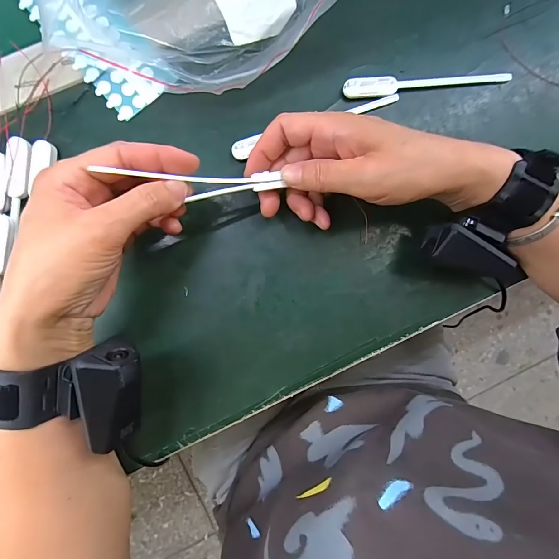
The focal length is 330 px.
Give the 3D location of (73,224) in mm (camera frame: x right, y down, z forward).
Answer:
(-110, -29, 177)

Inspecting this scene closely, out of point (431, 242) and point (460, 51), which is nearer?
point (431, 242)

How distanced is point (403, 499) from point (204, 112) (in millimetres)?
326

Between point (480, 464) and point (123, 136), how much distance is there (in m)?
0.357

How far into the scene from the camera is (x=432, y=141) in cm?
20.4

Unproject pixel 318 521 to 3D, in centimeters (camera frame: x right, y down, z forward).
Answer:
(2.8, 17.3, 23.8)

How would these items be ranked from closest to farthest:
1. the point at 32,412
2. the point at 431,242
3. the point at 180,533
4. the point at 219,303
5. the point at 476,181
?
the point at 32,412
the point at 476,181
the point at 431,242
the point at 219,303
the point at 180,533

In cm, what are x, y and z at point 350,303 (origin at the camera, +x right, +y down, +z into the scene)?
(5.9, 2.0, 27.7)

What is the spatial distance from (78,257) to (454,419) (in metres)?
0.289

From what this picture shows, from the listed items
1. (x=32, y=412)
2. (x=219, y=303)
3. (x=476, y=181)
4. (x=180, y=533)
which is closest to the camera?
(x=32, y=412)

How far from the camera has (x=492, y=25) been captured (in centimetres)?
28.8

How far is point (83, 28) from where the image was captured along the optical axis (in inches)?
10.39

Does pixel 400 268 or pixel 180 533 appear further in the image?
pixel 180 533

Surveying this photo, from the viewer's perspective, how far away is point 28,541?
0.654 ft

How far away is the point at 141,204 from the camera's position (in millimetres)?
191

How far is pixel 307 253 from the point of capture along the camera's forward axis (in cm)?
27.4

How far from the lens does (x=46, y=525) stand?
202 mm

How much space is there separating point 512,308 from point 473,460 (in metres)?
1.004

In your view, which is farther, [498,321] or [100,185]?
[498,321]

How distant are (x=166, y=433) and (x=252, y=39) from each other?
31.9cm

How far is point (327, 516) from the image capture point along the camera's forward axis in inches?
9.35

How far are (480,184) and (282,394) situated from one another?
0.210 metres

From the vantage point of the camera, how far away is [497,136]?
289 millimetres
